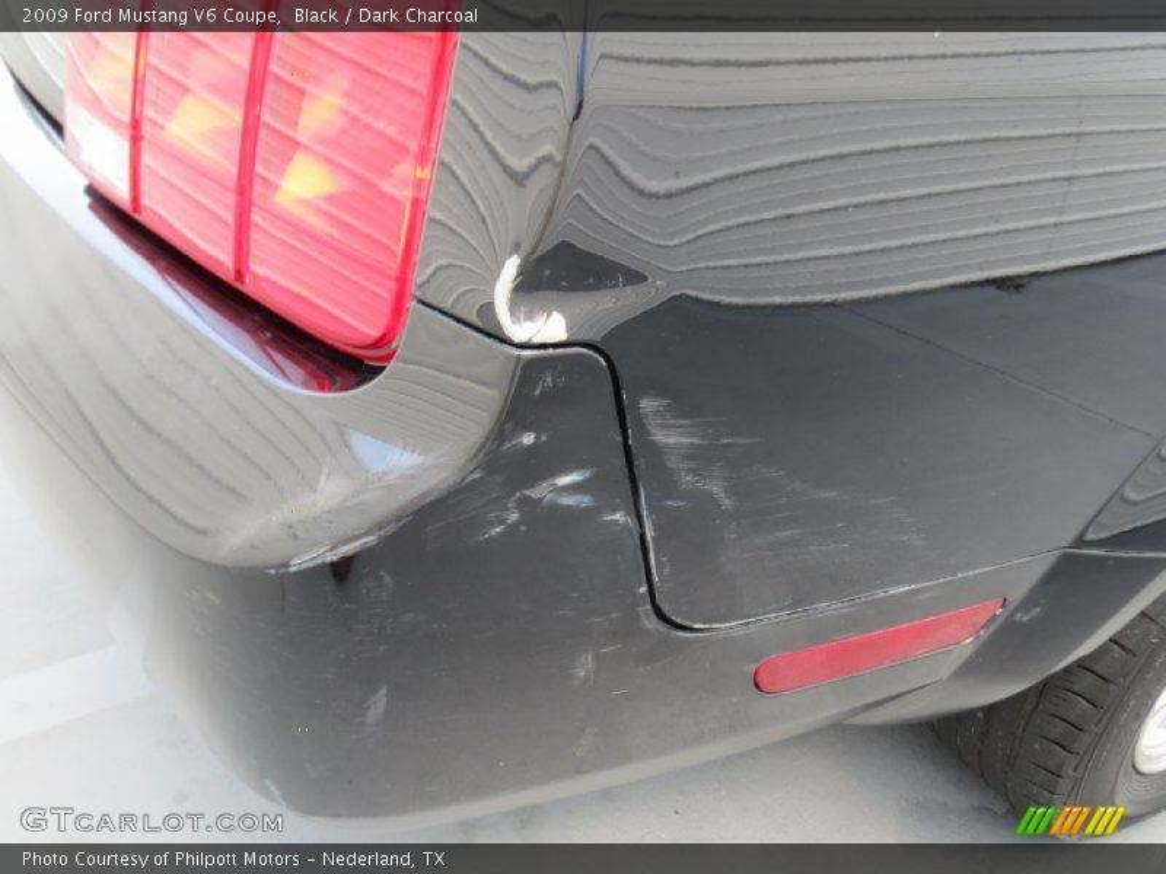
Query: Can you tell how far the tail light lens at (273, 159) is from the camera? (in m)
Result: 1.41 m
